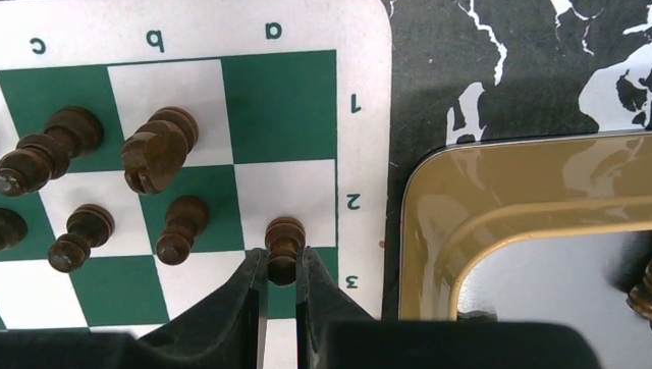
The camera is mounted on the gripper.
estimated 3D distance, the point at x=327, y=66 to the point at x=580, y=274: 13.5 centimeters
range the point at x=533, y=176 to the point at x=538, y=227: 2.9 centimeters
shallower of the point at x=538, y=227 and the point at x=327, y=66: the point at x=538, y=227
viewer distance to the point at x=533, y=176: 13.5 centimeters
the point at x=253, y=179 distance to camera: 16.0 centimeters
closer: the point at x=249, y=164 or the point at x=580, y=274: the point at x=249, y=164
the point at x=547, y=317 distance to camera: 19.4 centimeters
